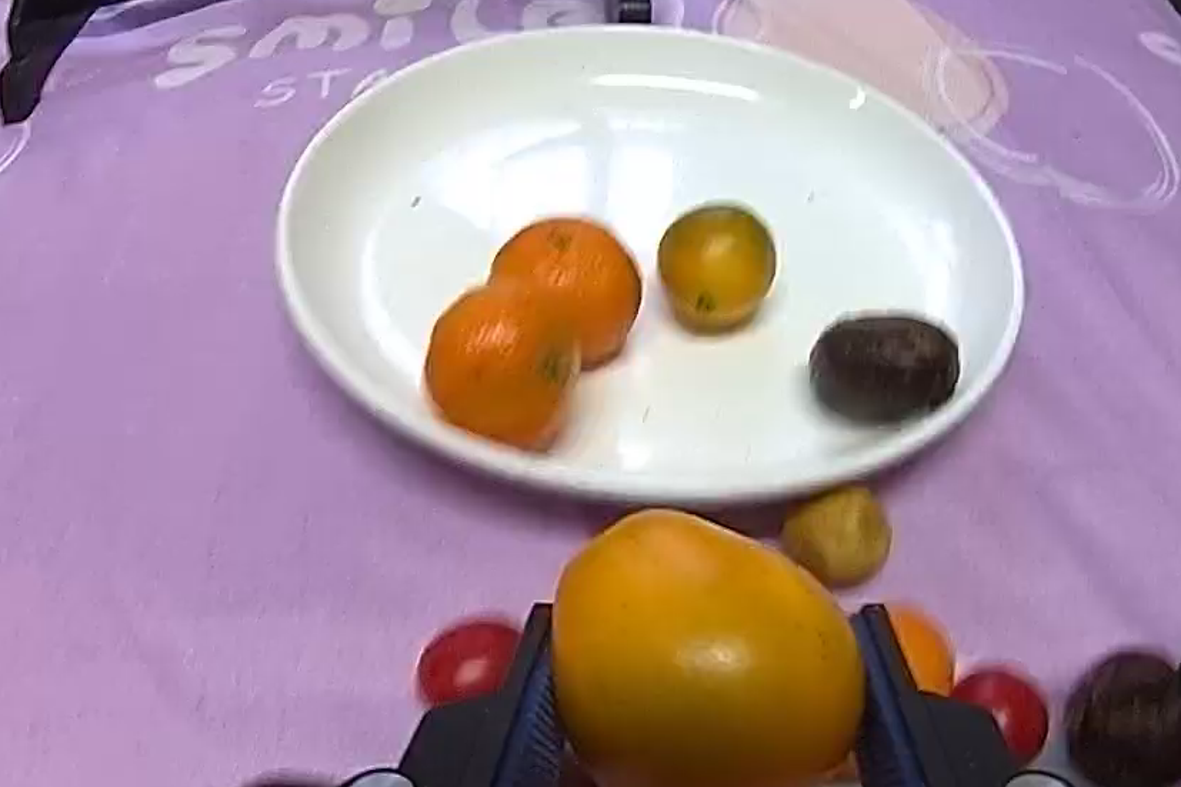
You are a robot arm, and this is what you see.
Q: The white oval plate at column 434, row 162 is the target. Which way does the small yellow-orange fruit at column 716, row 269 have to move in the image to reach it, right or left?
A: left
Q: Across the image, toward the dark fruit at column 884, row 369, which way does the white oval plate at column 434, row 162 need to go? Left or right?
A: right
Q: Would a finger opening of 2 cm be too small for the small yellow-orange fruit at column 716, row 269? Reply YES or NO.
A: YES
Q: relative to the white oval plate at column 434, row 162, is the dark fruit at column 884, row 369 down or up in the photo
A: down
